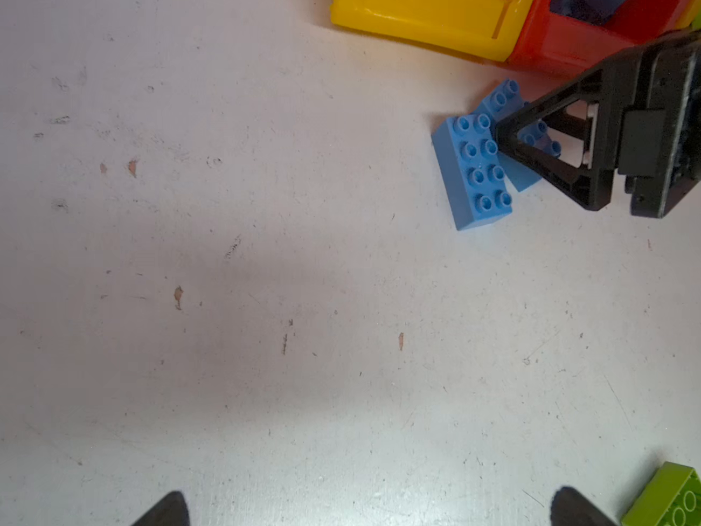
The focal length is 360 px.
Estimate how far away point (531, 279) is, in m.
0.257
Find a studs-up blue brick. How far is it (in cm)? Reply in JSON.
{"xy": [464, 145], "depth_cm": 22.5}
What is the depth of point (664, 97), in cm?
16.0
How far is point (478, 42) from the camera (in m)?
0.227
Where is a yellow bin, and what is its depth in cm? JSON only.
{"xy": [467, 21], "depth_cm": 21.9}
